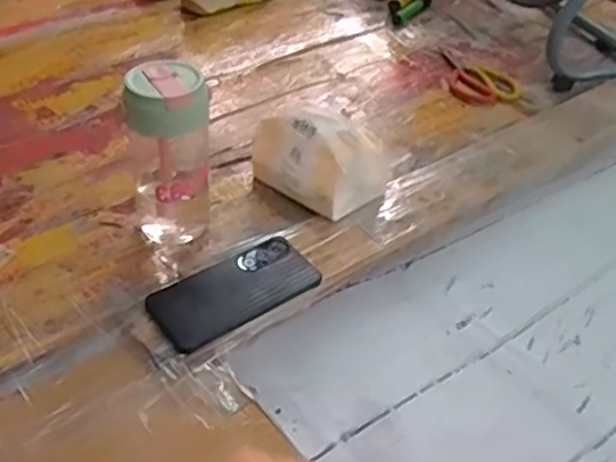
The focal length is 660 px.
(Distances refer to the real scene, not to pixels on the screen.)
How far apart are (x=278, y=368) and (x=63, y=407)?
0.21 m

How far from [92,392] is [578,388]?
462 mm

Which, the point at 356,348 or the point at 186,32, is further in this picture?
the point at 186,32

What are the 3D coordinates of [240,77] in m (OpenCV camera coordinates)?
(-0.106, -0.237, 1.031)

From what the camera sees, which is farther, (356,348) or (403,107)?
(403,107)

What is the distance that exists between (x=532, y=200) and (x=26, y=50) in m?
0.82

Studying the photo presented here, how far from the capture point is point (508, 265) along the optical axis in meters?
0.79

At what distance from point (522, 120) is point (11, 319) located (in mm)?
722

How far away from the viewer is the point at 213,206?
2.536 feet

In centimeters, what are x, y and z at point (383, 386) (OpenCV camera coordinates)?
(7.3, 15.2, 64.7)

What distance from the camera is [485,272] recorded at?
0.78 metres

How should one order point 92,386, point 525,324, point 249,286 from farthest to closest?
point 525,324 > point 249,286 > point 92,386

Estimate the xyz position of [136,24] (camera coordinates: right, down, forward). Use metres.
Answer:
(-0.307, -0.367, 1.171)

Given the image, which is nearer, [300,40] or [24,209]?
[24,209]

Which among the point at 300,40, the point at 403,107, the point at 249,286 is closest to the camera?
the point at 249,286

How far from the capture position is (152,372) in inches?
23.10

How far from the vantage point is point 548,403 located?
645 millimetres

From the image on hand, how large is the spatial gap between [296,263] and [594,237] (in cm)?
39.1

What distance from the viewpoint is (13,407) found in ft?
1.82

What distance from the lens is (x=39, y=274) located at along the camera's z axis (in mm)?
677

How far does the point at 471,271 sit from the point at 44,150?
560 mm

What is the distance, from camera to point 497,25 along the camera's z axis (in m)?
1.22

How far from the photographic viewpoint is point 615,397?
2.135 ft
